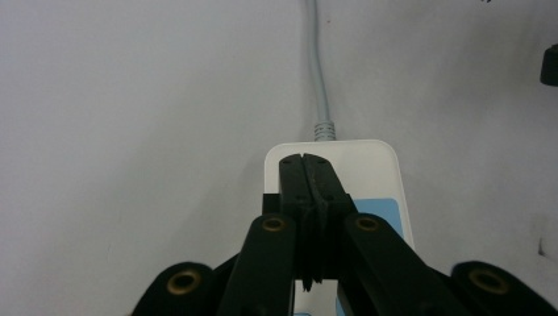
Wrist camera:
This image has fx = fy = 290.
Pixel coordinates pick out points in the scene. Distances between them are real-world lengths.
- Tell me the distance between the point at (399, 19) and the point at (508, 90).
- About 94 mm
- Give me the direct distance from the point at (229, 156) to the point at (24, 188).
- About 142 mm
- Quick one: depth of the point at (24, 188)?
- About 193 mm
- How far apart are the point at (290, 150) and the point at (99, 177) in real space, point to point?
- About 133 mm
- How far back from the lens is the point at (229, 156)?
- About 191 mm
